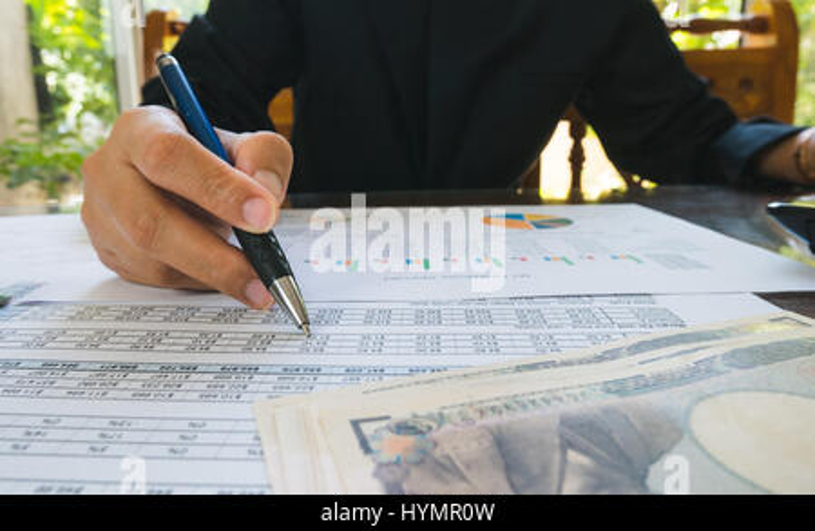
How long is the ballpoint pen at x=250, y=243 (inches)?
Answer: Looks like 5.1 inches.
